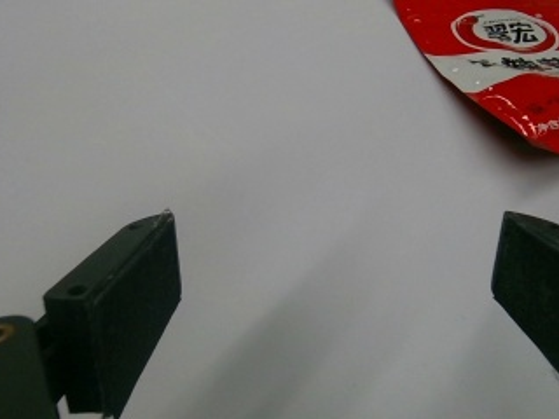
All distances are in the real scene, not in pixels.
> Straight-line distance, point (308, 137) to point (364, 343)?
0.117 m.
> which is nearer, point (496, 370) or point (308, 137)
Point (496, 370).
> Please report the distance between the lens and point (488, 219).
0.180 m.
